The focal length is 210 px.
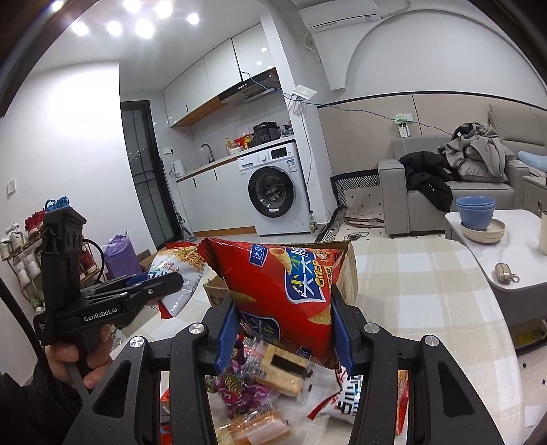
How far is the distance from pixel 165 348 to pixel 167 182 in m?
3.930

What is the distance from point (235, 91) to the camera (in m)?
2.359

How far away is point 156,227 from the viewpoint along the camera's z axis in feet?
10.425

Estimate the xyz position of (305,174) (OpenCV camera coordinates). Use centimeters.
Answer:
(22.5, -63.8, 206.2)

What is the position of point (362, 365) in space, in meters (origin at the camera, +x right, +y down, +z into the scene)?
(0.029, 0.047, 0.062)

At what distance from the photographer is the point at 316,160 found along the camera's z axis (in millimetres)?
2049

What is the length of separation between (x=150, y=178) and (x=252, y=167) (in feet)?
6.915

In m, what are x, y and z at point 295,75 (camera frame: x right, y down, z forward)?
(0.134, -1.691, 1.717)

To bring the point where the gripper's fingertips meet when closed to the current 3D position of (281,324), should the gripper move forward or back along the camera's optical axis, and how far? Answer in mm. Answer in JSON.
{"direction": "back", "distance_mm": 34}

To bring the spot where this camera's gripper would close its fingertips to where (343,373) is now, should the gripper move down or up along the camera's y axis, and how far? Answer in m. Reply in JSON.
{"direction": "down", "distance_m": 0.134}

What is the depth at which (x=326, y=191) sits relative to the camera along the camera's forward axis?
7.558 feet

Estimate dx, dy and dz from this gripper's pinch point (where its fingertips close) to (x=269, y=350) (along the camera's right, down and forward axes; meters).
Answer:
(-0.022, 0.134, 0.154)

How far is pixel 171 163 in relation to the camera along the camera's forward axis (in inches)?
129.99

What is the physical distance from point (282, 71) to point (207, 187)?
206.3 cm

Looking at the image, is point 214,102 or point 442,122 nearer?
point 442,122

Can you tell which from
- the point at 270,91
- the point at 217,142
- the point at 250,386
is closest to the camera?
the point at 250,386

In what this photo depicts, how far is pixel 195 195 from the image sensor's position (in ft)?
10.773

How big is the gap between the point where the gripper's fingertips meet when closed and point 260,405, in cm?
21.3

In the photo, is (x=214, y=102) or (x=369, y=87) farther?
(x=214, y=102)

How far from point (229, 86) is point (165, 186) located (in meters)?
2.045

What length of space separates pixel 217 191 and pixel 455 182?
303.8cm

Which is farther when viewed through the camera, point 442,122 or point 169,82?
point 169,82

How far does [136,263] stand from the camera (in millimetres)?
1613

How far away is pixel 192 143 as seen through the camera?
12.144ft

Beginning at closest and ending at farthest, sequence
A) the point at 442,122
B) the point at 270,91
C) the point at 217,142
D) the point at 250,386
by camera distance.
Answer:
the point at 250,386, the point at 442,122, the point at 270,91, the point at 217,142

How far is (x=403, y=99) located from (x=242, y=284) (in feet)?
9.846

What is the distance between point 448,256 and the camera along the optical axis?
434mm
